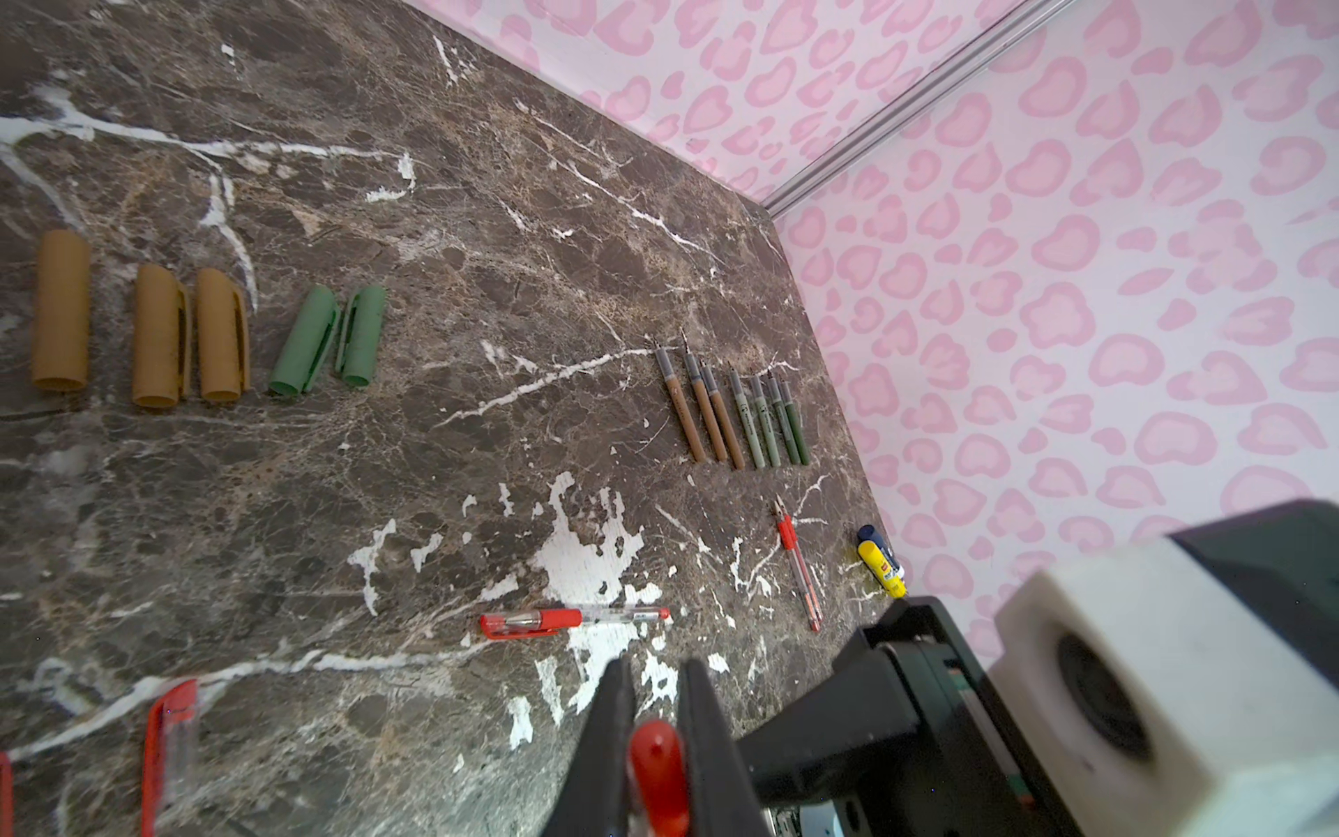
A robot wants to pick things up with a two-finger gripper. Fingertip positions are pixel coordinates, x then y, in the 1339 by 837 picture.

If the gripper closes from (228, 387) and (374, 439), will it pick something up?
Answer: No

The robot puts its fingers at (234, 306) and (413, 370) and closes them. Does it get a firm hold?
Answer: No

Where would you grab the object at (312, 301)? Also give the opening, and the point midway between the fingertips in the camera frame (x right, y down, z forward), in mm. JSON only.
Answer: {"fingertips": [[268, 312], [393, 364]], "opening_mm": 59, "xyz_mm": [-172, -39, 252]}

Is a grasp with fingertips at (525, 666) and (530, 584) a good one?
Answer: Yes

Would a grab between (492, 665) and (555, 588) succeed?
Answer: No

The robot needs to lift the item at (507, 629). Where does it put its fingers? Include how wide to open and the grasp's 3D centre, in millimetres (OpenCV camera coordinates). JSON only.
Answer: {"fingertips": [[529, 589], [529, 661]], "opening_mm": 38, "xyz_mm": [-75, 115, 279]}

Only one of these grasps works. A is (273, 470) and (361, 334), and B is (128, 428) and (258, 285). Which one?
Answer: B

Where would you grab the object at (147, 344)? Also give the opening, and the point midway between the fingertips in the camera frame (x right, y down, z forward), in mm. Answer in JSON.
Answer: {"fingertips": [[154, 441], [224, 258]], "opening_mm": 90, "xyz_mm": [-206, -32, 209]}

